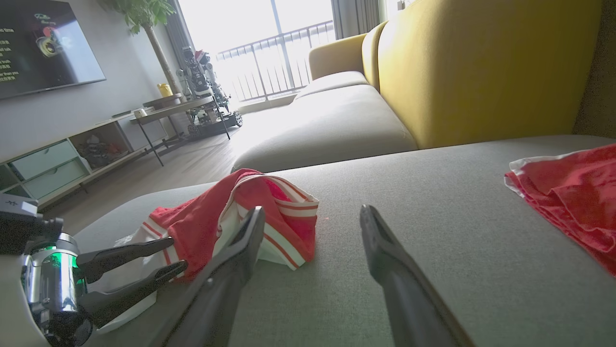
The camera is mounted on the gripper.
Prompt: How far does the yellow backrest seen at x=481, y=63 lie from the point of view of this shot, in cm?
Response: It's about 47.0 cm away.

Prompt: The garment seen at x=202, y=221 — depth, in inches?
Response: Its depth is about 10.7 in.

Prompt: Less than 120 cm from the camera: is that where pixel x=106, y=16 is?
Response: no

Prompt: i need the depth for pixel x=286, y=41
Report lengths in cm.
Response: Maybe 359.5 cm.

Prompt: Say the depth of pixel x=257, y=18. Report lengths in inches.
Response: I'd say 137.1 in.

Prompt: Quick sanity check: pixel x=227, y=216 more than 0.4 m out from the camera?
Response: no

